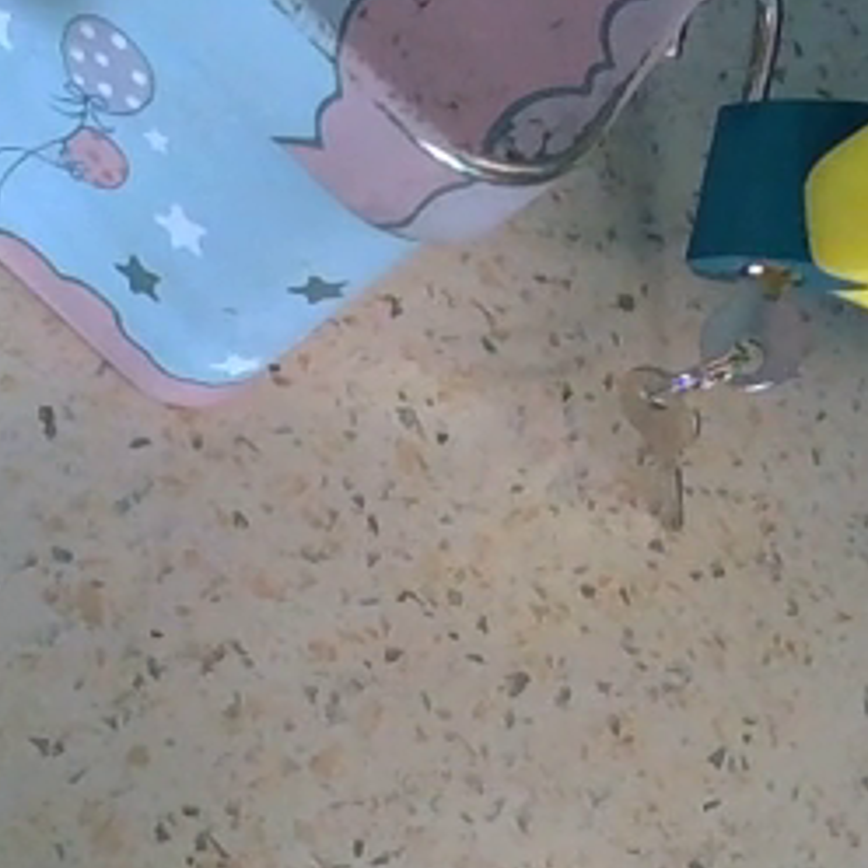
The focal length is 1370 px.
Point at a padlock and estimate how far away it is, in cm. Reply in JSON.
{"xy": [768, 145], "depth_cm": 18.8}
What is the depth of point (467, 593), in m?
0.199
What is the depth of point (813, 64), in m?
0.268
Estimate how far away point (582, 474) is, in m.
0.214
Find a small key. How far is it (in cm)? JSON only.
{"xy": [659, 411], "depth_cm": 22.4}
